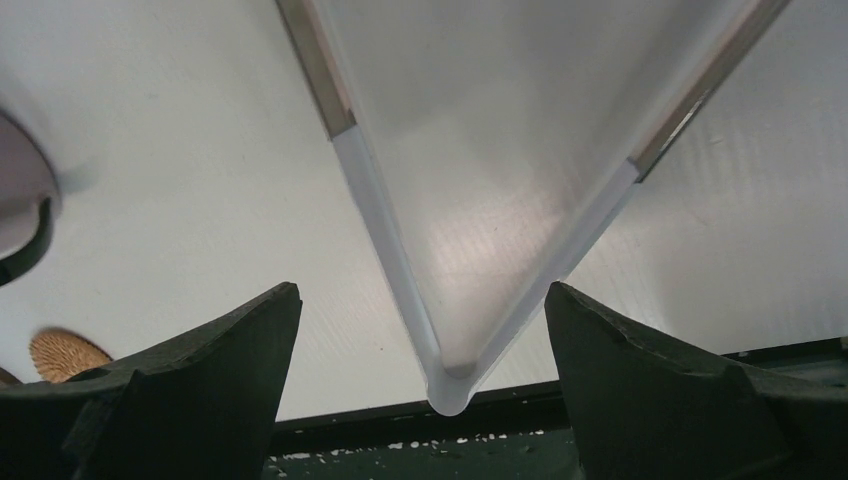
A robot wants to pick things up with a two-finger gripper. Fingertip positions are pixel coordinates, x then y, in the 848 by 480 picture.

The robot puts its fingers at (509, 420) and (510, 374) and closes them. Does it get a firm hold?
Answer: No

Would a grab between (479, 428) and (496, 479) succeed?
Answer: No

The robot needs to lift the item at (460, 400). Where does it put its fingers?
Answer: [[446, 362], [460, 415]]

